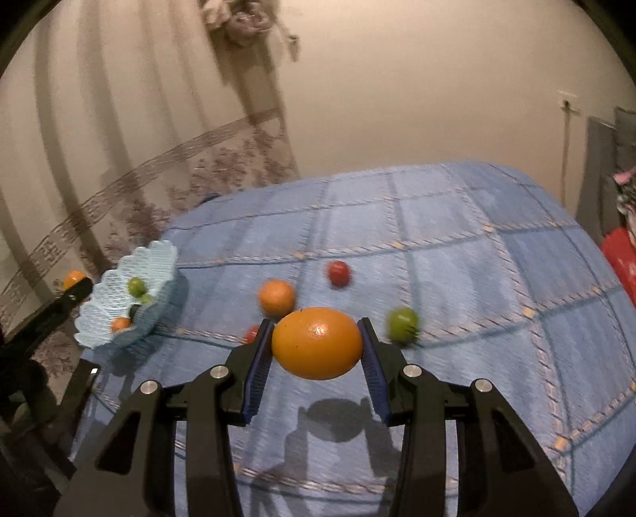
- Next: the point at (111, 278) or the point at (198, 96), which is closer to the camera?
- the point at (111, 278)
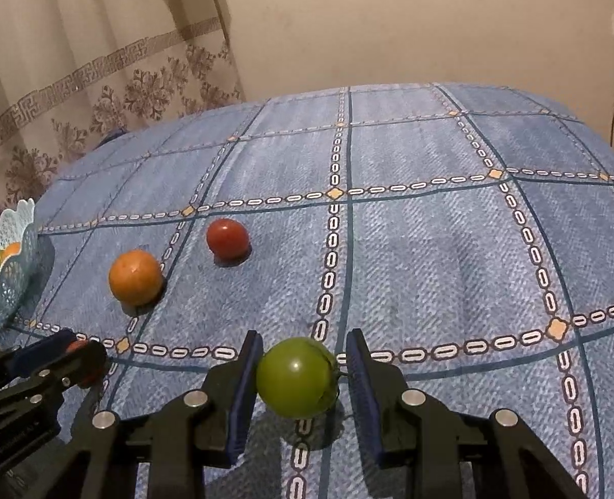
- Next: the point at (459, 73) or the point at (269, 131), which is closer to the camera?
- the point at (269, 131)
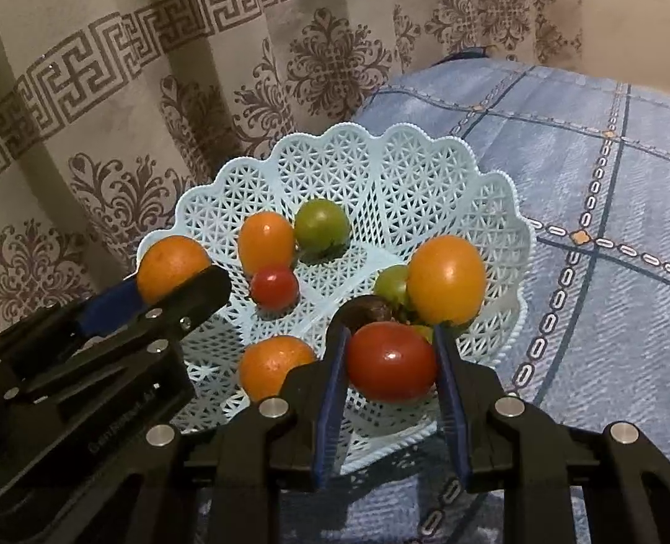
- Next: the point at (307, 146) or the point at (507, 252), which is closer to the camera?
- the point at (507, 252)
